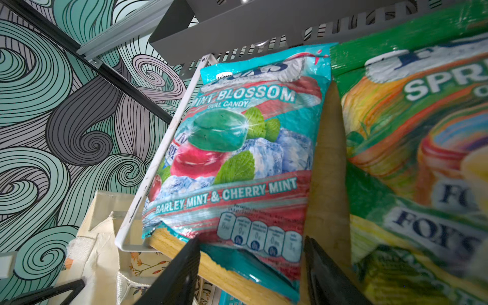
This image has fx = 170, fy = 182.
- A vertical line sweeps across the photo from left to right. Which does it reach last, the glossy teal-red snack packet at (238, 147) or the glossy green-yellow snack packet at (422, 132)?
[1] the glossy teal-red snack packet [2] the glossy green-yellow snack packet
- 2
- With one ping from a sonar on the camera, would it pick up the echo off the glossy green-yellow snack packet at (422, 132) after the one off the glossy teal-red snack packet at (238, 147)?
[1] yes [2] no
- 2
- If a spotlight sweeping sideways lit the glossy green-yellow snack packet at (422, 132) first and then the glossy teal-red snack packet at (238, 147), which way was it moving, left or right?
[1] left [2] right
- 1
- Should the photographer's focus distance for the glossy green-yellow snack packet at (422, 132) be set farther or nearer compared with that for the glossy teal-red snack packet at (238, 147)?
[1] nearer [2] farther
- 1
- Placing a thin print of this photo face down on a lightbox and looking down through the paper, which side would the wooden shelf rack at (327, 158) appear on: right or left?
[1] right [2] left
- 2
